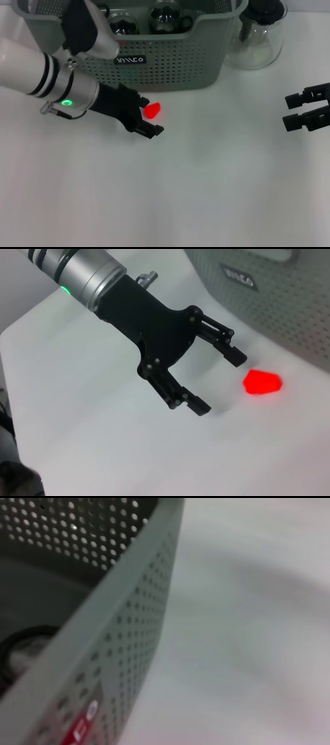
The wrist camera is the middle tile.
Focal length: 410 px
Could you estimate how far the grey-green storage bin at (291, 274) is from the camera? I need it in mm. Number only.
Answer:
313
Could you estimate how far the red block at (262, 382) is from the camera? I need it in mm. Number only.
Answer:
411
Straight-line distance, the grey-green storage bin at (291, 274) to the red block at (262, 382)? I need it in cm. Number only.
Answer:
13.6
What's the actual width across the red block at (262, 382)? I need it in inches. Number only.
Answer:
1.0
